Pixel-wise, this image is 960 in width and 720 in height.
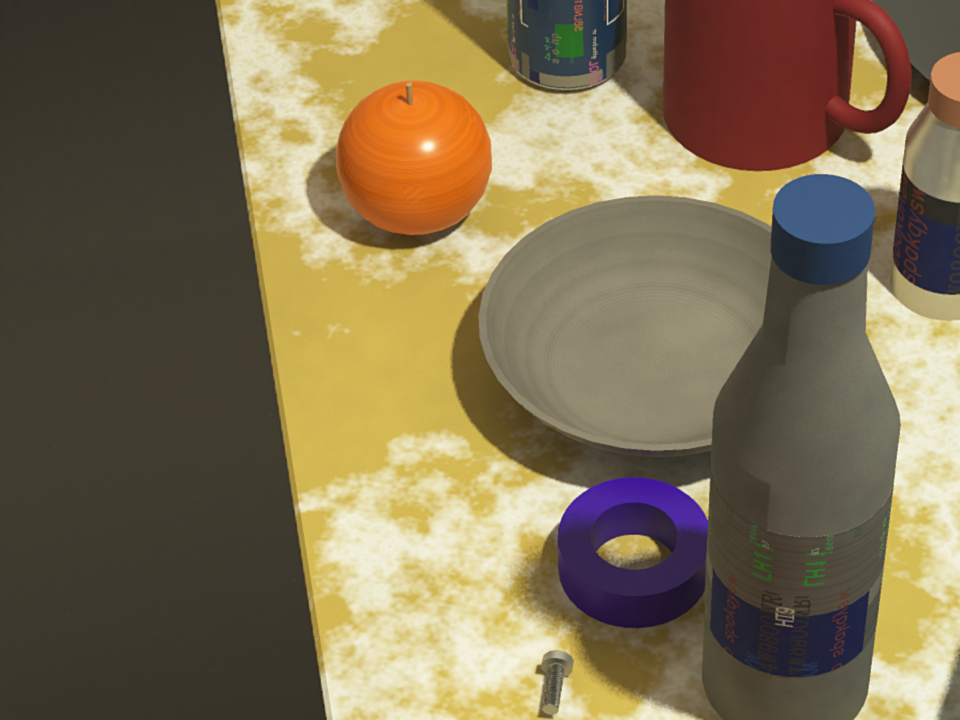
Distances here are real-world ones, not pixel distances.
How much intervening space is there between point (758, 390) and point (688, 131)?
330 mm

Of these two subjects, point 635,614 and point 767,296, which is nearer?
point 767,296

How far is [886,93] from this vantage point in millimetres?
1075

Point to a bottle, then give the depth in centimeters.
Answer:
[801,476], 81.5 centimeters

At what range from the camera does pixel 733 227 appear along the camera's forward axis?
3.467 ft

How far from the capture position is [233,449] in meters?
2.027

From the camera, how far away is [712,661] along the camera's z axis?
35.89 inches

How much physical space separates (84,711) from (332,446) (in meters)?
0.896

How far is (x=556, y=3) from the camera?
1120 mm

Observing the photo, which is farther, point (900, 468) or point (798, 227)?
point (900, 468)

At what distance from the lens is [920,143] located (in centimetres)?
100.5

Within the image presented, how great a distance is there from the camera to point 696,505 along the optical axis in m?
0.969

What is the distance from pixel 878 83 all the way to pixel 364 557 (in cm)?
34.3

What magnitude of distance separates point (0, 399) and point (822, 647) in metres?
1.296

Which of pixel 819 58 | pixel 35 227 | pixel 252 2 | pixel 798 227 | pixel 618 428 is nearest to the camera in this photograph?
pixel 798 227

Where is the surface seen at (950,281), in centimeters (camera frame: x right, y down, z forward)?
(18.8, -3.1, 103.9)

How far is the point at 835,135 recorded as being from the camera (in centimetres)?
112.7

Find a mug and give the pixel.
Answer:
(773,78)

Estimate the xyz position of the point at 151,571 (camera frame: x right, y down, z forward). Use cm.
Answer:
(-24.5, 15.8, 194.7)
